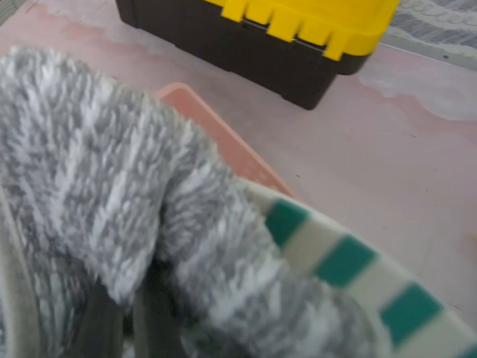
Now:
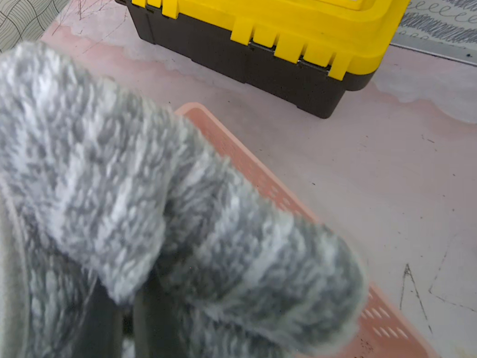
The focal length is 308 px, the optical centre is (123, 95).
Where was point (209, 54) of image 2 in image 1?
[194, 38]
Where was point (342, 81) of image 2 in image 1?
[338, 62]
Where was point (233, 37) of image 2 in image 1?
[225, 14]
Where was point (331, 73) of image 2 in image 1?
[326, 53]
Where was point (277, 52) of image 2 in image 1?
[271, 30]
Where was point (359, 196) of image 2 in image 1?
[343, 189]
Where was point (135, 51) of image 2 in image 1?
[116, 34]
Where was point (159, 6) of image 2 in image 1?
out of view
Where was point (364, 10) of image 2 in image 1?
out of view
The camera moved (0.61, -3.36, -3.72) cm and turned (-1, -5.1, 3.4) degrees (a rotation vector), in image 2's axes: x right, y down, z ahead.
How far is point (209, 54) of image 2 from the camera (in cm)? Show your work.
Same point in image 1: (194, 38)
Lens distortion: small
Corrected for the turn = (194, 38) rotated by (1, 5.1, -3.4) degrees = (220, 26)
Parallax in y = 26 - 54 = -28 px
Pixels from centre = 26 - 95 = -69 px
Depth = (focal length · move down - pixels from centre · move ahead) / parallax = (308 · (-3.36) - (-69) · (-3.72)) / (-28) = (-1034.88 - 256.68) / (-28) = -1291.56 / (-28) = 46.1 cm
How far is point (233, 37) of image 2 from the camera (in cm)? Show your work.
Same point in image 1: (225, 14)
Lens distortion: small, but non-square pixels can throw off triangulation
Depth by eye ≈ 36.2 cm
